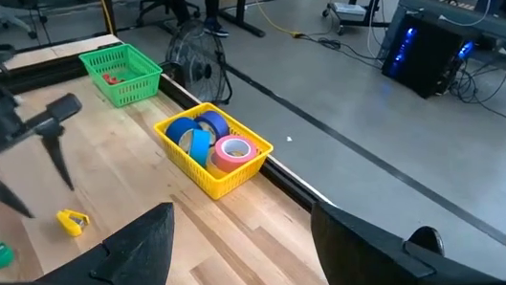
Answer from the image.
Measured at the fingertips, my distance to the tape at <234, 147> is 35.0 centimetres.
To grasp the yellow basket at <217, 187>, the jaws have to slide left.
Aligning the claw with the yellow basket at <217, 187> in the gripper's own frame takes 1.2 centimetres to the left and 12.3 centimetres down.
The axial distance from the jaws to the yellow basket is 27.8 centimetres.
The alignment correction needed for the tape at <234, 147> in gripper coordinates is 1.3 centimetres to the right and 8.7 centimetres down.
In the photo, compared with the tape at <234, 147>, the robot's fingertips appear lower.
